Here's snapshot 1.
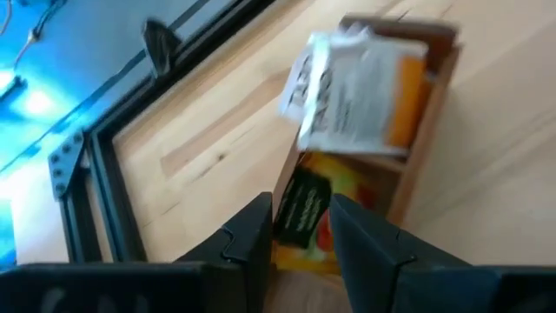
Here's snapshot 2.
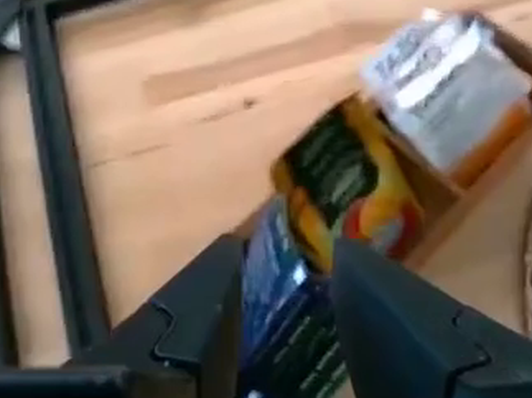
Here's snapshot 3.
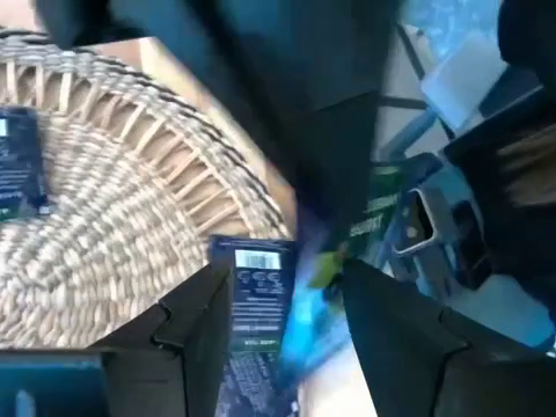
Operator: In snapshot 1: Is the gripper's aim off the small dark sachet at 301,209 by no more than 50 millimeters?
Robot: yes
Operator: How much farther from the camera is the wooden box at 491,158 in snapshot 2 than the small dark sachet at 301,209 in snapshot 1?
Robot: 123 millimeters
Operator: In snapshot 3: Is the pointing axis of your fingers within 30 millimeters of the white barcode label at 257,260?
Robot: no
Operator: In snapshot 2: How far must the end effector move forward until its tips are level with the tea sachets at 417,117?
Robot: 156 millimeters
